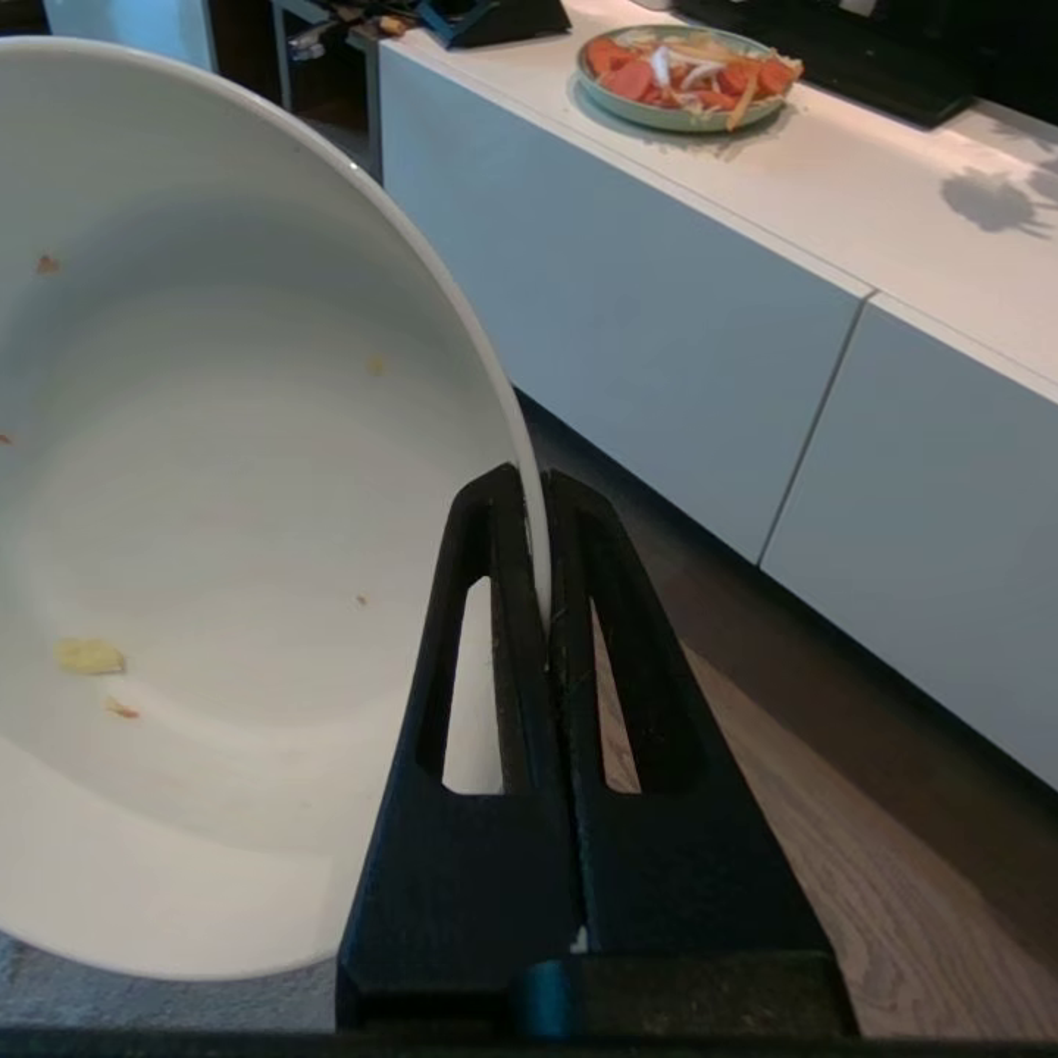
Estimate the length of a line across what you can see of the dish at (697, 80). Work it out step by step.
Physical size ≈ 18.5 cm
Opposite edges: (580, 66), (788, 92)
Apparent size = √((788 − 580)² + (92 − 66)²) = 210 px
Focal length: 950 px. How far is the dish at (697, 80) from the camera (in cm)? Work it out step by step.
Depth = focal length × physical size ÷ apparent size = 950 × 18.5 ÷ 210 = 83.7 cm
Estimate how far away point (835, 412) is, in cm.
73.6
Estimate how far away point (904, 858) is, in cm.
82.0
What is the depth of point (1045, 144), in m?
0.833
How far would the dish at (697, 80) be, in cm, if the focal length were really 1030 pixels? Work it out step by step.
Depth = focal length × physical size ÷ apparent size = 1030 × 18.5 ÷ 210 = 90.7 cm
